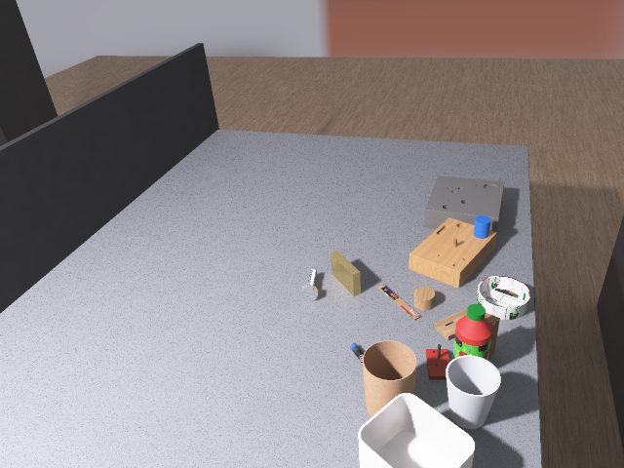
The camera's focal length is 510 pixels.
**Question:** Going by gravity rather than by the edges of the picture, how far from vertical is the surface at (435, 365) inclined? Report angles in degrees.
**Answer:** 90

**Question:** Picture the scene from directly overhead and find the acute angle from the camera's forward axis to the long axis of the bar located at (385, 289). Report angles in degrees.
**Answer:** 26

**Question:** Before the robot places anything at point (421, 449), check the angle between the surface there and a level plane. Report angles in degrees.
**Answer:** 0

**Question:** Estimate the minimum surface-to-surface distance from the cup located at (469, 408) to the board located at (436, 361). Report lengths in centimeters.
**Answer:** 4

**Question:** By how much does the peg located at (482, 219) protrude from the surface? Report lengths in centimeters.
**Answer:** 4

